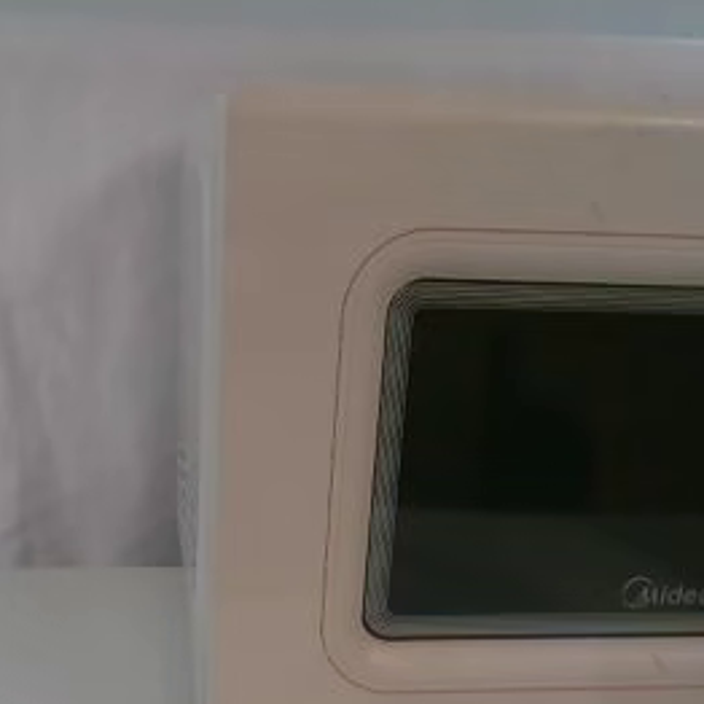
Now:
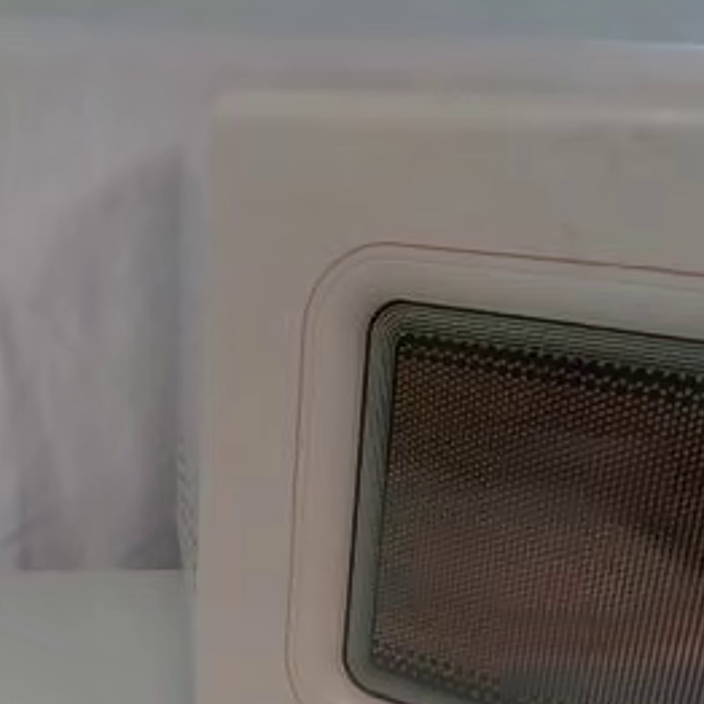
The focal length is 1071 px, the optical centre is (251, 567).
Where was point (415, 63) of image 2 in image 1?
[415, 57]
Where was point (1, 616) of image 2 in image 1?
[0, 612]
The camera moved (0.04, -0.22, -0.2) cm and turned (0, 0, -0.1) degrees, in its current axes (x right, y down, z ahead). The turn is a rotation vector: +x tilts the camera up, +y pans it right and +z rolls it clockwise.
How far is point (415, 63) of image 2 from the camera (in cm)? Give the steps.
In image 1: (415, 57)
Lens distortion: small
Corrected for the turn = (415, 57) rotated by (0, 0, 0.1) degrees = (416, 57)
Parallax in y = 57 - 63 = -6 px, too small to triangulate
Depth by eye ~ 61.5 cm
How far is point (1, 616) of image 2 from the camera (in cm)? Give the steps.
In image 1: (0, 612)
Lens distortion: small
Corrected for the turn = (0, 612) rotated by (0, 0, 0.1) degrees = (0, 612)
Parallax in y = 612 - 616 = -4 px, too small to triangulate
Depth by eye ~ 56.7 cm
